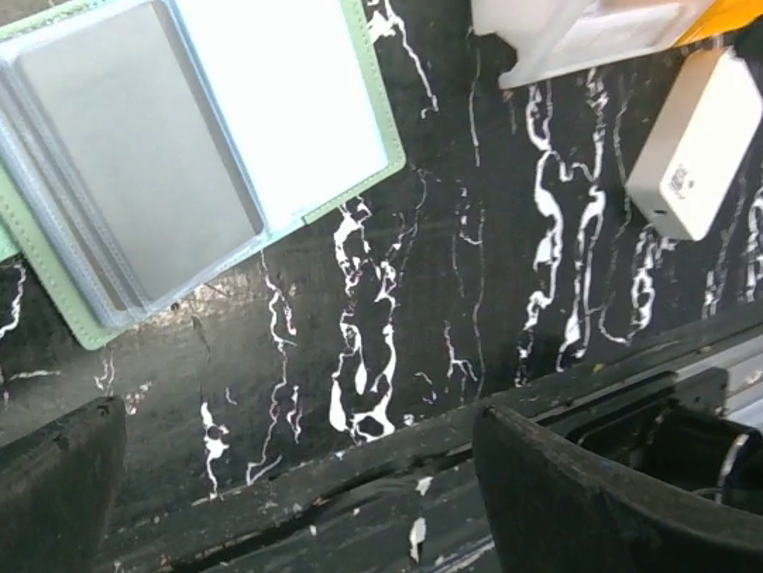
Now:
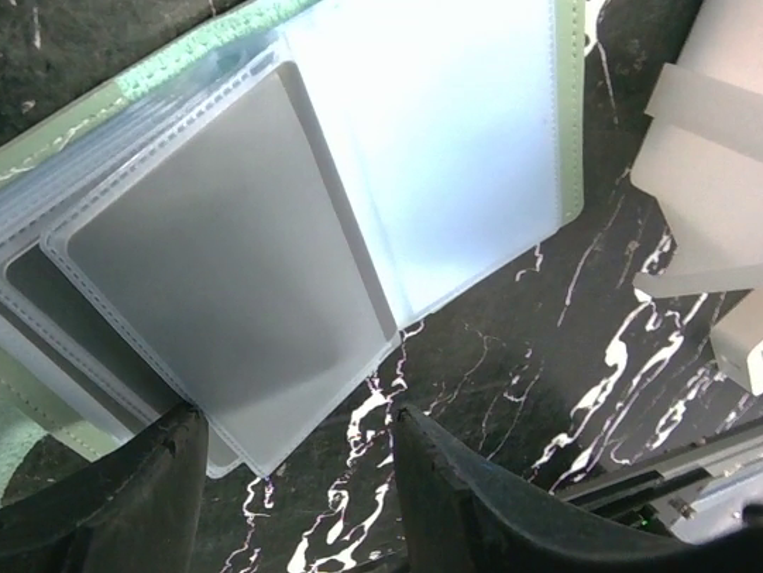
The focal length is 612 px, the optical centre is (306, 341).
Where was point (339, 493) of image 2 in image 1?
[350, 328]
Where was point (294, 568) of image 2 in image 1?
[336, 420]
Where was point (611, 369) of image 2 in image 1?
[549, 220]
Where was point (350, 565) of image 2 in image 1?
[389, 430]
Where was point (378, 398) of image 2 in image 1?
[351, 223]
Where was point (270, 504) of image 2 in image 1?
[292, 330]
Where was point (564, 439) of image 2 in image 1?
[542, 299]
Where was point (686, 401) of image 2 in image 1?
[647, 270]
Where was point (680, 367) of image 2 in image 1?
[618, 228]
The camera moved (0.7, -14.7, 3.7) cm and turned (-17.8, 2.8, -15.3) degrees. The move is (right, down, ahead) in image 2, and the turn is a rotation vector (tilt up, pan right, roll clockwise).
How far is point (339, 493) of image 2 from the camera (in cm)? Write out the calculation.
In image 1: (350, 328)
Lens distortion: small
With the camera's turn undone = (350, 328) rotated by (17.8, -2.8, 15.3) degrees = (350, 142)
Disparity in y = 142 - 493 = -351 px
Pixels from centre = 142 - 341 = -199 px
Depth = (focal length * move down - pixels from centre * move ahead) / disparity = (612 * (-14.7) - (-199) * 3.7) / (-351) = (-8996.4 - (-736.3)) / (-351) = -8260.1 / (-351) = 23.5 cm
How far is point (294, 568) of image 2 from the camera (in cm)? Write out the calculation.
In image 1: (336, 420)
Lens distortion: small
With the camera's turn undone = (336, 420) rotated by (17.8, -2.8, 15.3) degrees = (310, 232)
Disparity in y = 232 - 568 = -336 px
Pixels from centre = 232 - 341 = -109 px
Depth = (focal length * move down - pixels from centre * move ahead) / disparity = (612 * (-14.7) - (-109) * 3.7) / (-336) = (-8996.4 - (-403.3)) / (-336) = -8593.1 / (-336) = 25.6 cm
